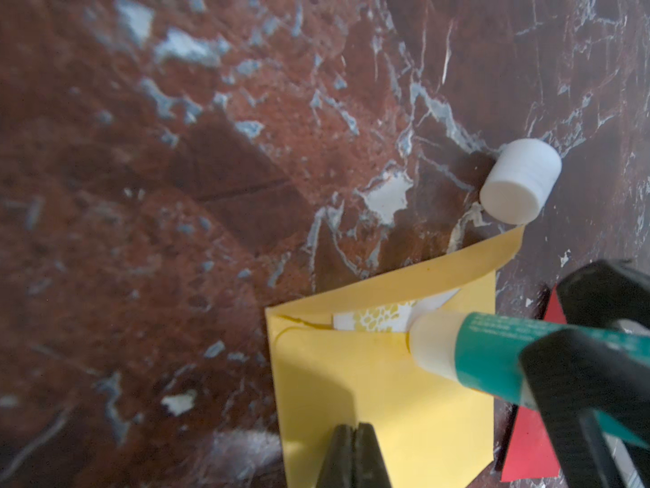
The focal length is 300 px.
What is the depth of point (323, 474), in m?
0.07
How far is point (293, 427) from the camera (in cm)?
8.6
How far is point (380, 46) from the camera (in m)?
0.09
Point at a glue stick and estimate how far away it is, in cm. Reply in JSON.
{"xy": [465, 347], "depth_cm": 9.2}
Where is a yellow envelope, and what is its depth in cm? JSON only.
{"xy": [348, 377], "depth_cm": 9.5}
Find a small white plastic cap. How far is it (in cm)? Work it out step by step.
Pixel: (524, 173)
Opposite edges: (493, 167), (549, 194)
Apparent size = √((549 - 493)² + (194 - 167)²) = 62 px
Physical size ≈ 2.3 cm
Distance = focal length · physical size / apparent size = 300 · 2.3 / 62 = 11.1 cm
